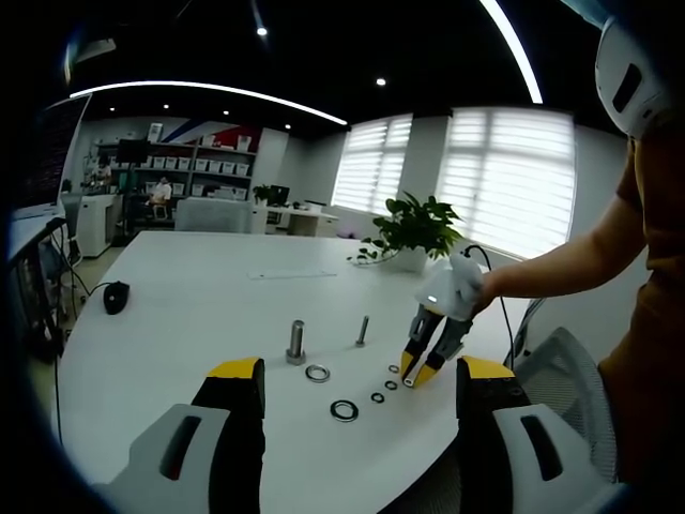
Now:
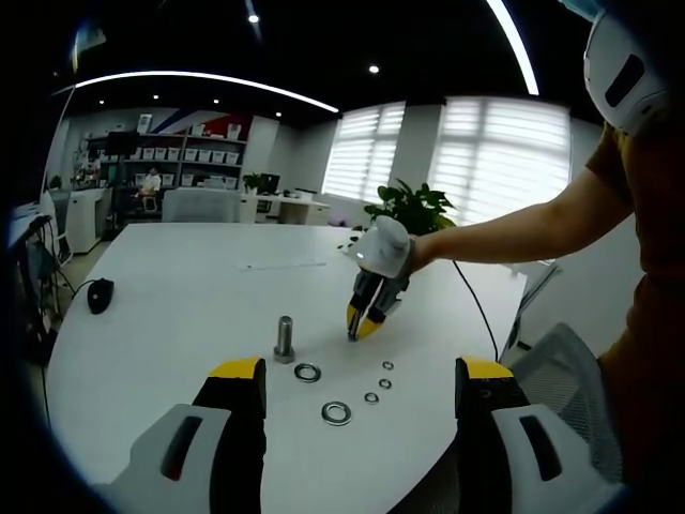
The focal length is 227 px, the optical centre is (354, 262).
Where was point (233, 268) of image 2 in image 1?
[246, 276]
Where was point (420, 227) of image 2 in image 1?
[428, 239]
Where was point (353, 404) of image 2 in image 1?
[360, 403]
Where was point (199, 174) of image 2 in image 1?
[209, 184]
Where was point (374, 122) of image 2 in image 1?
[382, 134]
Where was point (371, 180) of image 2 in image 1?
[380, 192]
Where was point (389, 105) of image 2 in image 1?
[396, 117]
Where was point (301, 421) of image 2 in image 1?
[310, 417]
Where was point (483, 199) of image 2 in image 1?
[489, 210]
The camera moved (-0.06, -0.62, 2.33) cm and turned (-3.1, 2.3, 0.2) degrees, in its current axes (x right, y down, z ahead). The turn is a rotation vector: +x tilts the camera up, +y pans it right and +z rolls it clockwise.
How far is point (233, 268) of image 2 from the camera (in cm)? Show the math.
In image 1: (246, 276)
Lens distortion: too large to triangulate
Depth ~ 53.9 cm
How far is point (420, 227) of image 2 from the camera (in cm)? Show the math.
In image 1: (428, 239)
Lens distortion: small
Without the rotation = (428, 239) rotated by (3.1, -2.3, -0.2) degrees = (418, 227)
Parallax in x = 418 - 420 = -2 px, too small to triangulate
Depth ~ 96.2 cm
